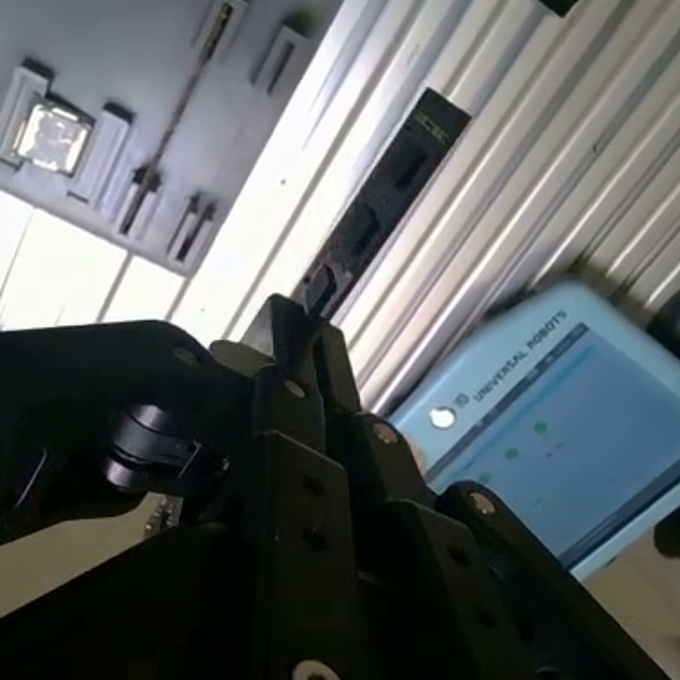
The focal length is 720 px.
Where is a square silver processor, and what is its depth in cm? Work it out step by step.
Pixel: (53, 132)
Edge pixels: (22, 125), (84, 149)
Apparent size = sqrt((84 - 22)^2 + (149 - 125)^2) = 66 px
Physical size: about 3.5 cm
Distance from the camera = focal length * physical size / apparent size = 720 * 3.5 / 66 = 38.2 cm
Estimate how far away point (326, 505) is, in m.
0.09
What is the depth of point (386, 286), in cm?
45.8
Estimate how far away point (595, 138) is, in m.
0.42
